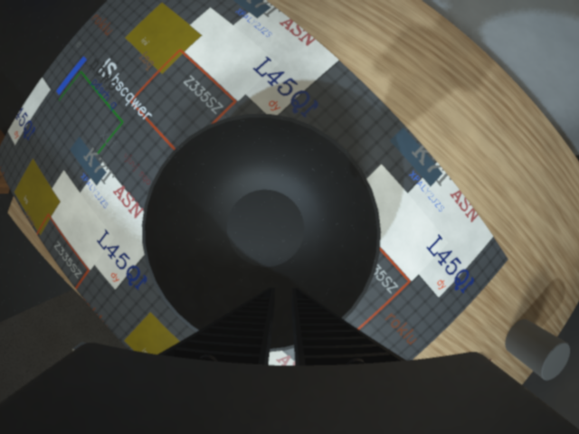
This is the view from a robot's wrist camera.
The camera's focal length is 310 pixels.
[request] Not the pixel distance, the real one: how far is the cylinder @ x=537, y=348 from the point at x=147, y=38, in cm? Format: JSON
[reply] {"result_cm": 58.4}
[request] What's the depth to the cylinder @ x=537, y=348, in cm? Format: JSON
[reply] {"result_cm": 25.1}
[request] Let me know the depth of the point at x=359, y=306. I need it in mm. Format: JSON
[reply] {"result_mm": 312}
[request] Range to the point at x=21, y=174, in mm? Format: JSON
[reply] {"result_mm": 309}
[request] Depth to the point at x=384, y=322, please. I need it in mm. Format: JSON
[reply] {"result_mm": 313}
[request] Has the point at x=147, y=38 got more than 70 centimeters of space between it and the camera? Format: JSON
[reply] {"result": false}
